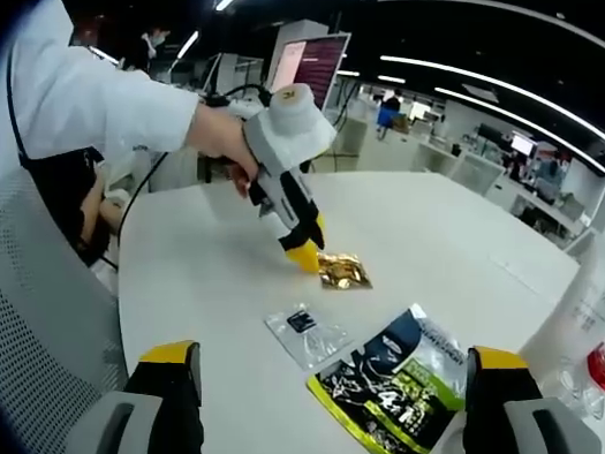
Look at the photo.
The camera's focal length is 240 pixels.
distance from camera to point <280, 296> (inches)? Leave out the unit.
10.0
Which lies at the greater depth: point <391, 65> or point <203, 375>?
point <391, 65>
What's the z-distance of point <324, 36> from the camera (inches)? Leave out the unit.
20.4
Checking: how far is point <339, 409> from my camera right now (inches)? Leave out the unit.
5.9
